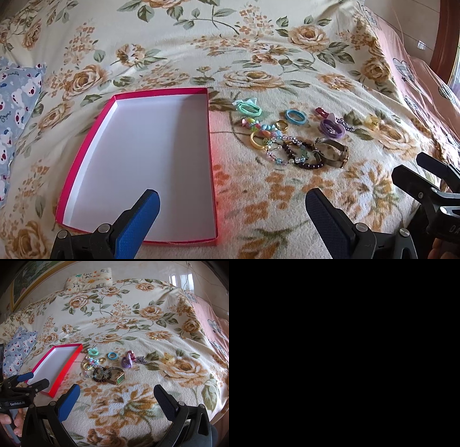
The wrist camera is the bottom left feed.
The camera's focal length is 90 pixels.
- In this picture, how far from the camera is the yellow clip at column 167, row 358? [millimeters] A rough figure will do.
= 251
- So which is further, the pink-rimmed white tray at column 68, row 365 or the spot at column 49, row 317?
= spot at column 49, row 317
- Does the gap between the lens and the spot at column 134, row 431 exceed 90 mm?
= Yes.
- The spot at column 162, row 376 is less than 300 mm from camera, true?
= Yes.
- in the picture how much farther away the gold watch at column 119, row 377 is than the spot at column 46, row 386
[millimeters] A rough figure will do.
= 89
- What's the camera depth reading for the spot at column 64, row 301? [millimeters] A rough figure will do.
= 521
- the spot at column 64, row 380 or the spot at column 130, row 429 nearer to camera
= spot at column 130, row 429
